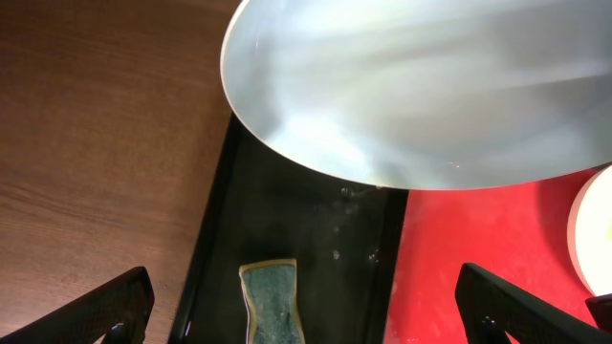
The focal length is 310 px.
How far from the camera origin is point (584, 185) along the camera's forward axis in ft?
1.16

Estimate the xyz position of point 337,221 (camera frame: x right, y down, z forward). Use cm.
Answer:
(3.2, 5.2, 33.4)

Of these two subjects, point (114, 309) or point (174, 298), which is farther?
point (174, 298)

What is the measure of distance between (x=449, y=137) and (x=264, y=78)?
11.5cm

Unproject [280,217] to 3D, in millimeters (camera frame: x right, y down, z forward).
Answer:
(-29, 47, 329)

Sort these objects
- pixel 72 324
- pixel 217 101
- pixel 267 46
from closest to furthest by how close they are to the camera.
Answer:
pixel 72 324 → pixel 267 46 → pixel 217 101

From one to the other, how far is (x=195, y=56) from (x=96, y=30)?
0.384 ft

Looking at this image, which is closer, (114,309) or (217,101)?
(114,309)

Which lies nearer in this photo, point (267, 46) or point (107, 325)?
point (107, 325)

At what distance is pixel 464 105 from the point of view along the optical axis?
15.5cm

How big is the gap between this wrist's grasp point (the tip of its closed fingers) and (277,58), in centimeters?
9.3

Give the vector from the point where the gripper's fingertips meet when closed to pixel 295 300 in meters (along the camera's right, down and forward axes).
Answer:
(-0.011, 0.096, 0.220)

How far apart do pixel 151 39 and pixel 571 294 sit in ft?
1.83

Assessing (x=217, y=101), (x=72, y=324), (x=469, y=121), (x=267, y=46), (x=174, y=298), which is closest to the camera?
(x=72, y=324)

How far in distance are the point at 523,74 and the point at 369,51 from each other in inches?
2.56

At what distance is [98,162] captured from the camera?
1.065 ft

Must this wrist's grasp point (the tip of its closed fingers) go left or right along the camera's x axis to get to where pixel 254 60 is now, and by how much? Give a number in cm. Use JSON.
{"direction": "left", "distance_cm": 2.2}

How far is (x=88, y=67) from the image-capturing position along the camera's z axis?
343 millimetres

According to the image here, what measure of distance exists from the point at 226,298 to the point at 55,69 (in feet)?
1.02

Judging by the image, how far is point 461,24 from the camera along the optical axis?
105 mm

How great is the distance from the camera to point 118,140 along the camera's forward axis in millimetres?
331

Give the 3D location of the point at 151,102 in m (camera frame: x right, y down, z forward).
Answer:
(-0.173, -0.078, 0.342)

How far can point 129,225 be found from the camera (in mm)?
316

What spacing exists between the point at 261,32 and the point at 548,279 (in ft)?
1.33

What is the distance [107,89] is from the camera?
34.0 centimetres

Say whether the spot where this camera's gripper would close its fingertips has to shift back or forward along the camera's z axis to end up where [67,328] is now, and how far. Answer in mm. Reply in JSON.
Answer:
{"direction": "back", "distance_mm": 33}

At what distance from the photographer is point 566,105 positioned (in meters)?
0.14
